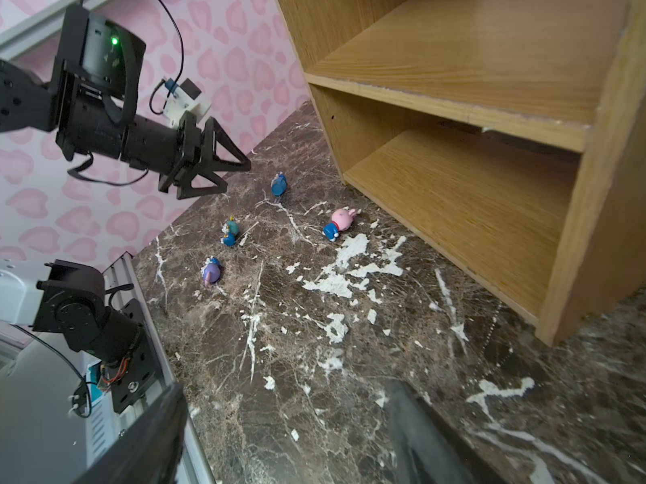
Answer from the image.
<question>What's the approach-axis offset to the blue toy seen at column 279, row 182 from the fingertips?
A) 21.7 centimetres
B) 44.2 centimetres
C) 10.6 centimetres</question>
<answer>B</answer>
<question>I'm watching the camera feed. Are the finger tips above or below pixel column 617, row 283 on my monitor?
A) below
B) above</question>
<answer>A</answer>
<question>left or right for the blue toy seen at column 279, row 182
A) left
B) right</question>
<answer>A</answer>
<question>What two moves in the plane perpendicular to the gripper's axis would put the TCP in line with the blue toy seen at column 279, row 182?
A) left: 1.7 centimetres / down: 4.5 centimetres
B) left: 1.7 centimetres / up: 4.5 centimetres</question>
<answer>A</answer>
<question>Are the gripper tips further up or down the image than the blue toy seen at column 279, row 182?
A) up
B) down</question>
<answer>B</answer>
